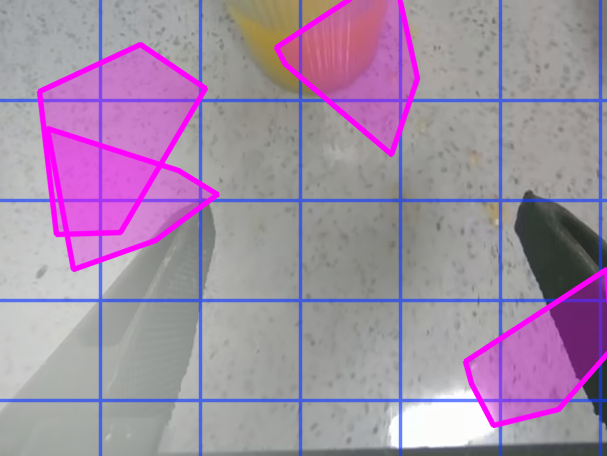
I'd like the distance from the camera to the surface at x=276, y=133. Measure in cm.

22.1 cm

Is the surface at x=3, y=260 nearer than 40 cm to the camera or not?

Yep

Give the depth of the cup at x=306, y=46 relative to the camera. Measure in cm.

17.2 cm

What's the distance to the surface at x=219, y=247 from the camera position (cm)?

21.7 cm

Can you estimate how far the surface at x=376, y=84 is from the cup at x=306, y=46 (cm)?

6.0 cm

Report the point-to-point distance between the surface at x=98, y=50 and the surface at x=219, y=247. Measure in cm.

13.6 cm

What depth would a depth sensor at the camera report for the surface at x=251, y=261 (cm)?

21.4 cm

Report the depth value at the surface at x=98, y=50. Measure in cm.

24.1 cm

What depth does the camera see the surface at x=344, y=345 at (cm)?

20.2 cm

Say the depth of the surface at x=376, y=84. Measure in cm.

21.9 cm

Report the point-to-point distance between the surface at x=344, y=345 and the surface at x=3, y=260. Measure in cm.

18.8 cm

